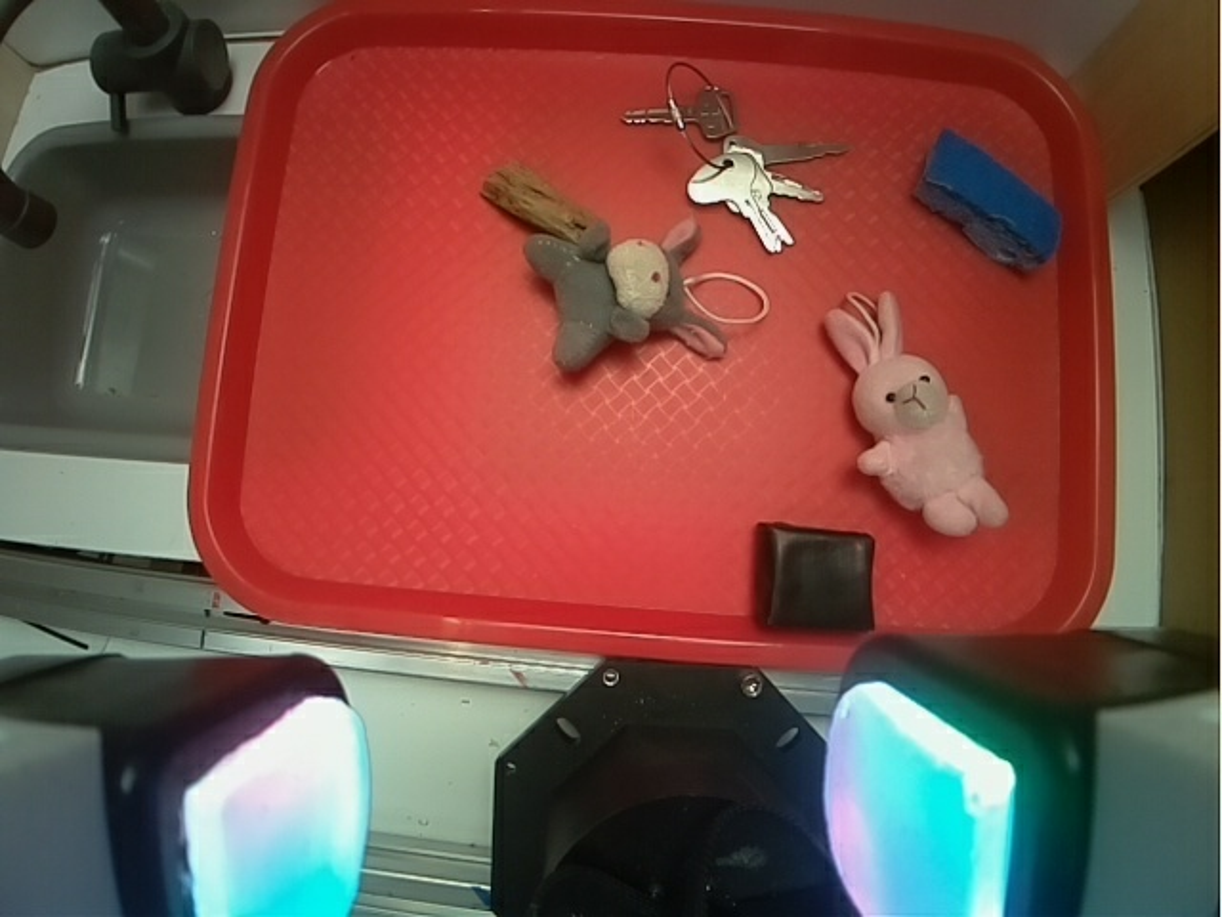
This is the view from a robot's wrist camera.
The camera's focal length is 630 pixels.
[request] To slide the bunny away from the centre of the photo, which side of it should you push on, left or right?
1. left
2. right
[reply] 1
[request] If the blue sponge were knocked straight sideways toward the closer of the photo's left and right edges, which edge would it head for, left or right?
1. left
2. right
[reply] 2
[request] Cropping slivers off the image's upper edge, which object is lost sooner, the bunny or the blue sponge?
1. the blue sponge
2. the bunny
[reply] 1
